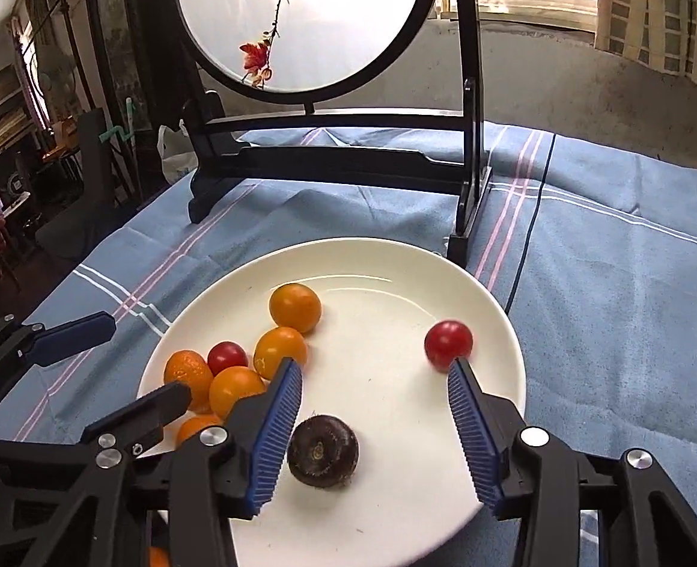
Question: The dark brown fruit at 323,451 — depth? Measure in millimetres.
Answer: 185 millimetres.

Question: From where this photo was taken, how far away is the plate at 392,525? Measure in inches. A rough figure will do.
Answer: 6 inches.

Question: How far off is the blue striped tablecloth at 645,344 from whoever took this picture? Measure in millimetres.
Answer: 207 millimetres.

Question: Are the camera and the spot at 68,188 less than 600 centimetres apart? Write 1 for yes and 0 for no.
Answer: 1

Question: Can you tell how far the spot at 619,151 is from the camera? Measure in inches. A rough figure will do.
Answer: 15 inches.

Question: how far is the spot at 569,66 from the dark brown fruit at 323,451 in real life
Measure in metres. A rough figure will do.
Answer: 0.97 metres.

